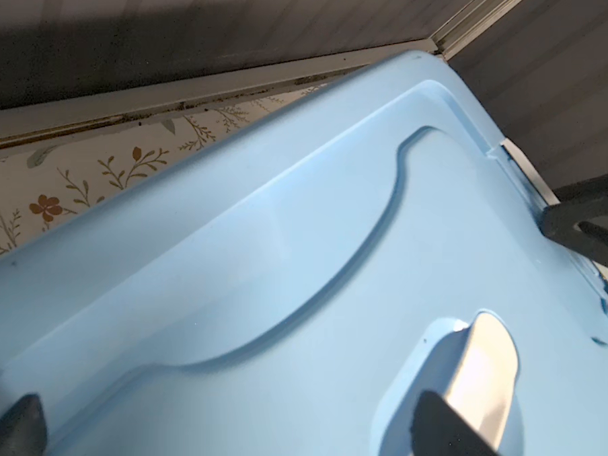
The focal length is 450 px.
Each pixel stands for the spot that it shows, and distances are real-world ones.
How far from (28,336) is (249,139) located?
93 millimetres

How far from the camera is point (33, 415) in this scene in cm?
8.6

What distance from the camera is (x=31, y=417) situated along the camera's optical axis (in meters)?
0.09

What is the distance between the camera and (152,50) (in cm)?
34.6

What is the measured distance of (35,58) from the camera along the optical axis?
0.28 meters

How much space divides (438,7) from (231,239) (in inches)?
23.98

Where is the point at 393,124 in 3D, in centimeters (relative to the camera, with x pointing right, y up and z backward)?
(4.1, 4.7, -22.2)

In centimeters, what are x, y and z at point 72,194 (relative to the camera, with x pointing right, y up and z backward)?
(-16.1, 2.2, -29.2)

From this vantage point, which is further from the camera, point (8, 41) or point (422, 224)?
point (8, 41)

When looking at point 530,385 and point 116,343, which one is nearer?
point 116,343

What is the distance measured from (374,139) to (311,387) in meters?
0.11

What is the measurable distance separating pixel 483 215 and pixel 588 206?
2.03 inches

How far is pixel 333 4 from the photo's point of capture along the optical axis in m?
0.45

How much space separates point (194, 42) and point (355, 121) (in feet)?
0.76

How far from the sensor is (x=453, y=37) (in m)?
0.74

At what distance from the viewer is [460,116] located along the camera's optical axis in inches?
10.30

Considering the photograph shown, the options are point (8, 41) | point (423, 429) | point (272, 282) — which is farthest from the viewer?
point (8, 41)

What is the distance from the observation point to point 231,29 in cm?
38.6

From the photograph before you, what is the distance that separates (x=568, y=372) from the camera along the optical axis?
0.22m

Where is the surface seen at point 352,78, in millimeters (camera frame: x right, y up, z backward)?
(22, 67, -214)

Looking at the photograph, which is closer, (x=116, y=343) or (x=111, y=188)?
(x=116, y=343)

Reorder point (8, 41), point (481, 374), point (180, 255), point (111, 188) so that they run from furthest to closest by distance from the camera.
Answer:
point (111, 188) → point (8, 41) → point (481, 374) → point (180, 255)

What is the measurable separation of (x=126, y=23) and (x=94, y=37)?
0.083ft
